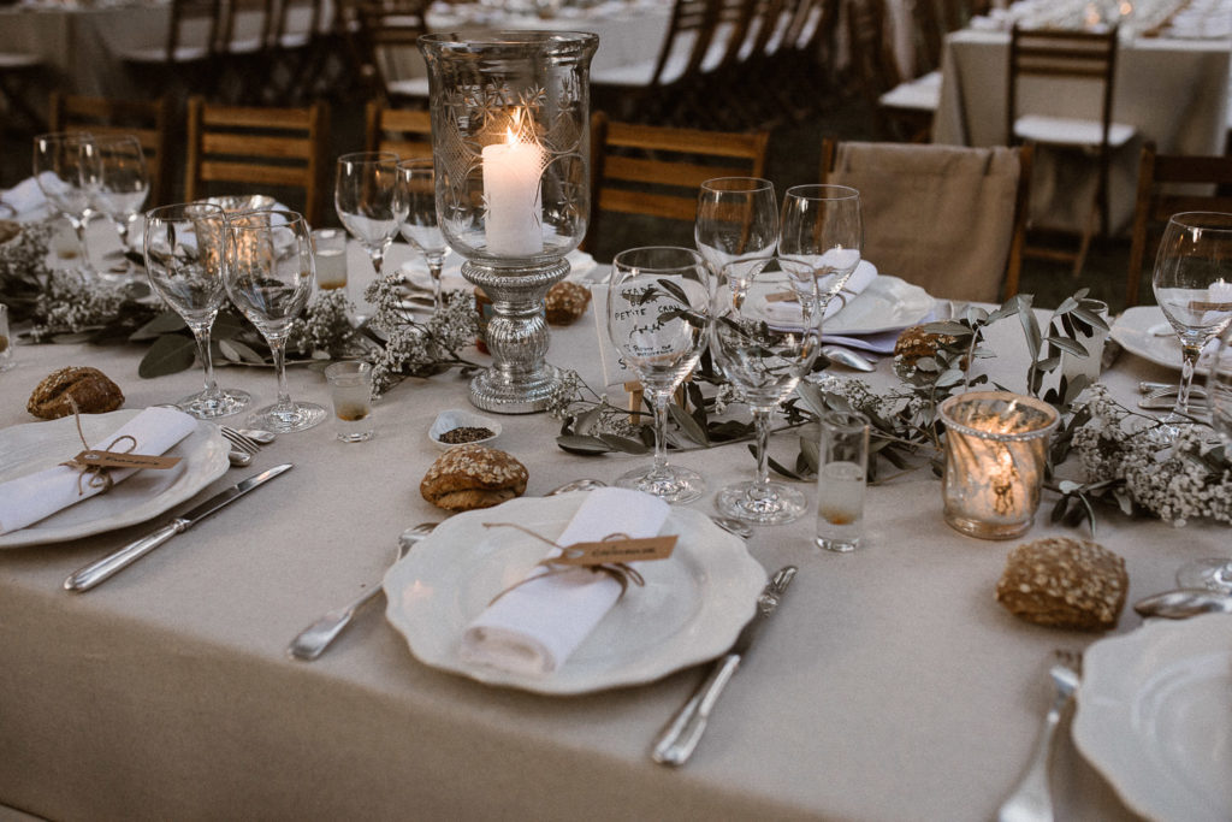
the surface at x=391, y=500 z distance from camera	4.5 feet
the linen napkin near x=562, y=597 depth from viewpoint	3.7 feet
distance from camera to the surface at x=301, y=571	4.1 feet
